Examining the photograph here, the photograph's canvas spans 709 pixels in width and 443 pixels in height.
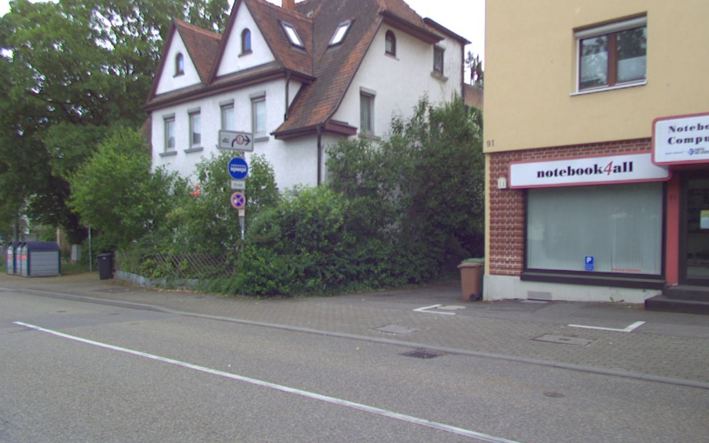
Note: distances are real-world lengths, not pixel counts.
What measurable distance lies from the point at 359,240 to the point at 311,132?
3.40m

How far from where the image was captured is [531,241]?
13164 mm

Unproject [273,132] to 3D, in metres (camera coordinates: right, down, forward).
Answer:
(-2.69, -2.85, 18.70)

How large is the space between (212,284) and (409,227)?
6.92 m

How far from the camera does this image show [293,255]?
14905mm

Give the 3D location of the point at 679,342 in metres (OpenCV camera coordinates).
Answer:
(4.80, 1.75, 8.40)

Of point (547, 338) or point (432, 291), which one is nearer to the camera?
point (547, 338)

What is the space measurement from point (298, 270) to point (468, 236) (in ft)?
32.7

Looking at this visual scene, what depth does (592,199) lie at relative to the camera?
12264 millimetres

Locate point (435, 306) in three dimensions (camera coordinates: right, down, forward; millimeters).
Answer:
(1996, 2032, 13991)

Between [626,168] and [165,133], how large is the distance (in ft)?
57.8

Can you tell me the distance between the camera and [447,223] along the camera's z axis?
19.2 meters

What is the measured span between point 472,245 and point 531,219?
951 cm

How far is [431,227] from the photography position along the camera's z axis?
19671 mm

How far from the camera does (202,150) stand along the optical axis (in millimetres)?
21142

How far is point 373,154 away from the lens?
1628 cm

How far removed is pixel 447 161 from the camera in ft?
58.5

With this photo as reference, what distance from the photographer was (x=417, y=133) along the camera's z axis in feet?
61.1

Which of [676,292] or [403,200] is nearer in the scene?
[676,292]

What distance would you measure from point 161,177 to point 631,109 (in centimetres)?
1486

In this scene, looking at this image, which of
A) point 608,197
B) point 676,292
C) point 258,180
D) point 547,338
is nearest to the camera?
point 547,338

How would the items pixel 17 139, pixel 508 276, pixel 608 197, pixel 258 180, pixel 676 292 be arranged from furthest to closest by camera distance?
pixel 17 139 → pixel 258 180 → pixel 508 276 → pixel 608 197 → pixel 676 292

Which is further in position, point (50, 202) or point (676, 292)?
point (50, 202)
